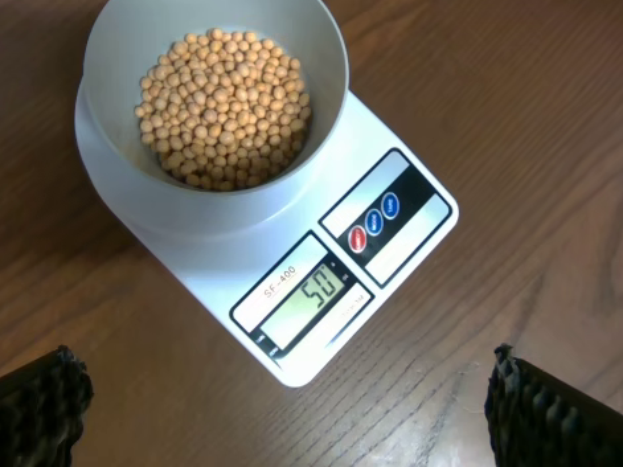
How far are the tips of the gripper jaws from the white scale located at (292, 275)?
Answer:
15.2 cm
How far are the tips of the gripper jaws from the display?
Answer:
15.4 cm
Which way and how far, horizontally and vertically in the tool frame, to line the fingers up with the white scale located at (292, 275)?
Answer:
right 0.1 cm, then down 6.0 cm
